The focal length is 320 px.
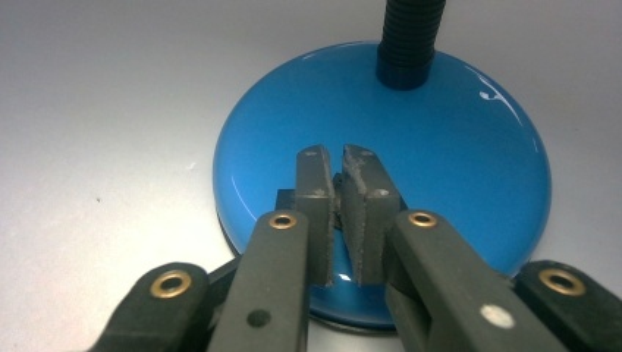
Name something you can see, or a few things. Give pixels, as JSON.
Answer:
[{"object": "small black switch", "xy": [286, 198]}]

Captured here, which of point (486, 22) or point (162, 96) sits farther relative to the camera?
point (486, 22)

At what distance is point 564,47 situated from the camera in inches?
7.44

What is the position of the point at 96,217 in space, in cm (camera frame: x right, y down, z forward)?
(-9.8, 1.9, 14.4)

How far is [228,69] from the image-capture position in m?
0.196

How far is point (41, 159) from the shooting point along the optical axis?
0.165 metres

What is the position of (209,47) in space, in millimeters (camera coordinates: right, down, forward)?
(-67, -85, 210)

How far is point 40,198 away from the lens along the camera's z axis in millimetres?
152

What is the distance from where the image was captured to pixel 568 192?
13.7 cm

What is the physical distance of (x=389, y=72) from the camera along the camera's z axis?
0.456 feet

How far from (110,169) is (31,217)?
0.127 feet

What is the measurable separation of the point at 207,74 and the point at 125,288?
0.128 m

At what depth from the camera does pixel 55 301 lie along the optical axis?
12.5 centimetres

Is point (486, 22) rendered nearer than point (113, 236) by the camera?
No

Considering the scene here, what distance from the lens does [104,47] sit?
0.217 metres

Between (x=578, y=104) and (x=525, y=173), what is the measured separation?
0.273ft

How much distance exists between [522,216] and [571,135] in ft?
0.251

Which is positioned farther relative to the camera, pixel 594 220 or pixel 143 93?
pixel 143 93
